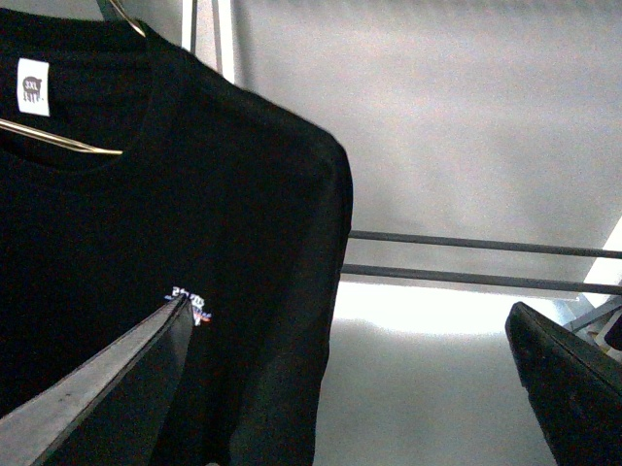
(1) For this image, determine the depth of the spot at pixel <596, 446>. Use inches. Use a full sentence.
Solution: The distance from the camera to the spot at pixel <596, 446> is 2.9 inches.
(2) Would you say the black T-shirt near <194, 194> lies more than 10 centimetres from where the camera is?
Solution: yes
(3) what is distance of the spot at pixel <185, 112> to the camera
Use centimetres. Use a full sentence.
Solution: The depth of the spot at pixel <185, 112> is 23.7 centimetres.
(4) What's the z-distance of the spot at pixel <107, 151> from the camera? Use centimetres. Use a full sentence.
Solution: In this image, the depth of the spot at pixel <107, 151> is roughly 24.6 centimetres.
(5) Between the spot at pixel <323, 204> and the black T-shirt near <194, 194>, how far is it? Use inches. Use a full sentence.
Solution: The real-world distance between the black T-shirt near <194, 194> and the spot at pixel <323, 204> is approximately 3.3 inches.
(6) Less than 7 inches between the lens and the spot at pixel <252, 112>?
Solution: no
